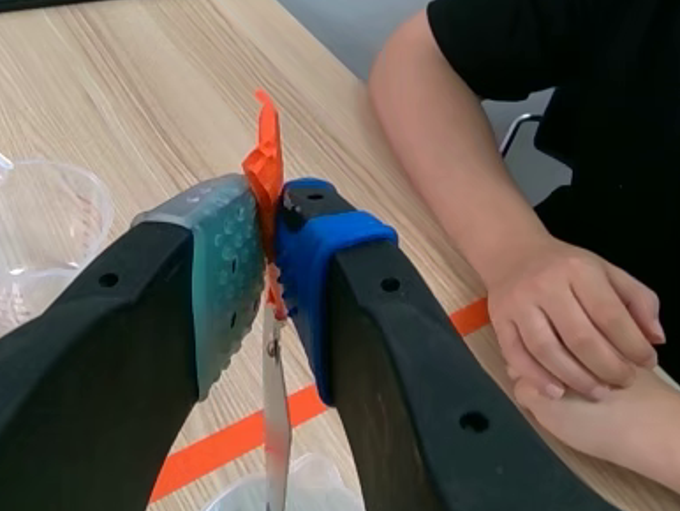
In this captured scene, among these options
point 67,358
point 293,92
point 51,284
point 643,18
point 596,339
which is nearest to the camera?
point 67,358

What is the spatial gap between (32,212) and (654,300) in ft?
1.318

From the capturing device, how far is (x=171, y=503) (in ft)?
1.284

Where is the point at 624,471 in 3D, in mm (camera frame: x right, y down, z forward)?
(182, 137, 454)

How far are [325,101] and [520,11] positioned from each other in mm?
199

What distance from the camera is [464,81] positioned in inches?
23.76

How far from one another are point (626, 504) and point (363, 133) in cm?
36.6

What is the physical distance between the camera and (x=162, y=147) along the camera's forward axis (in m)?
0.576

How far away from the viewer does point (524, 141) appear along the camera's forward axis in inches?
34.88

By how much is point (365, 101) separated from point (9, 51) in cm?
33.9

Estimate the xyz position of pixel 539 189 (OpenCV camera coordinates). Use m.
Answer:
(0.274, -0.091, 0.942)

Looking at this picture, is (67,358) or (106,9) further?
(106,9)

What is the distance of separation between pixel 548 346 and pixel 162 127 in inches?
14.48

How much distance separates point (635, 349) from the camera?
16.19 inches

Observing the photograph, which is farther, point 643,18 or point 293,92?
point 293,92

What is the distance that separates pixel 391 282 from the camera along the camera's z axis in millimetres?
93

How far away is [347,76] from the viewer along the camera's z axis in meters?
0.693

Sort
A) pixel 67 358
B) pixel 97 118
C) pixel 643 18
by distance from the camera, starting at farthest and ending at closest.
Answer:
pixel 97 118 → pixel 643 18 → pixel 67 358

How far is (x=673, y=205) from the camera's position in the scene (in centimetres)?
56.2

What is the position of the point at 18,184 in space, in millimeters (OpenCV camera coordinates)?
(-200, -45, 425)

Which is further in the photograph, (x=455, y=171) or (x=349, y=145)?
(x=349, y=145)

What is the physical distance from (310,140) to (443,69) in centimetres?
13.3

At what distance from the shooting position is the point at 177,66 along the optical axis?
65.3 centimetres
